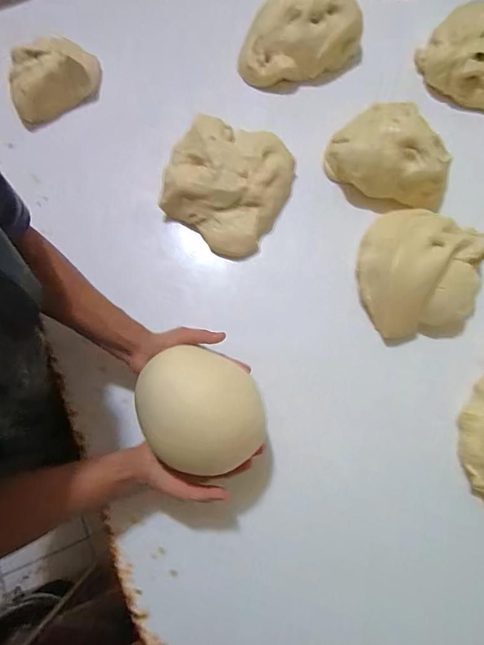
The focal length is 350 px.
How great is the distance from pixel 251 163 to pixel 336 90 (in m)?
0.749

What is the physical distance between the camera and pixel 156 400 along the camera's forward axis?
16.37 inches

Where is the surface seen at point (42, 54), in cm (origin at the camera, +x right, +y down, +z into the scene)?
(-31.5, -42.1, 58.2)

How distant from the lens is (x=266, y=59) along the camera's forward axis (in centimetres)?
61.9

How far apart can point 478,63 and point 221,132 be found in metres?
0.438

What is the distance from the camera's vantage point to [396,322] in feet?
1.693

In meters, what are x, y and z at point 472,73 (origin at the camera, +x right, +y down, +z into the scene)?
(0.379, -0.408, 0.590)

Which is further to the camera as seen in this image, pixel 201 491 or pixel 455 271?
pixel 455 271

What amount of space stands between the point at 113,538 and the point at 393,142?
0.690 m

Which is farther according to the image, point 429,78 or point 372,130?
point 429,78

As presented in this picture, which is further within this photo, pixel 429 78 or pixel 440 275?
pixel 429 78

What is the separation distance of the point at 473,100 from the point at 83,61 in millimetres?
658

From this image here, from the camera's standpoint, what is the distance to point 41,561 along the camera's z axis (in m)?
1.149

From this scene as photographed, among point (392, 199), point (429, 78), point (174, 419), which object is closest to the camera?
point (174, 419)

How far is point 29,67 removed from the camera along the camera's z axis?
0.587 metres

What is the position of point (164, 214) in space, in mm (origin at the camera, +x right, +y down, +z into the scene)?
(-127, -176, 589)

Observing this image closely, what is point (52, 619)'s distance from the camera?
2.685 feet

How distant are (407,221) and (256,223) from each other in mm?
228

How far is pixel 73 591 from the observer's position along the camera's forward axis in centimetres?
90.8

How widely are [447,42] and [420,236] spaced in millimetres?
372

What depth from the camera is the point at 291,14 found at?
600 mm

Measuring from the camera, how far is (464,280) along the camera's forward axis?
509 millimetres

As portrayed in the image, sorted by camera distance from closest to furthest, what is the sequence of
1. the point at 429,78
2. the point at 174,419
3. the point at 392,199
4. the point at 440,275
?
the point at 174,419, the point at 440,275, the point at 392,199, the point at 429,78
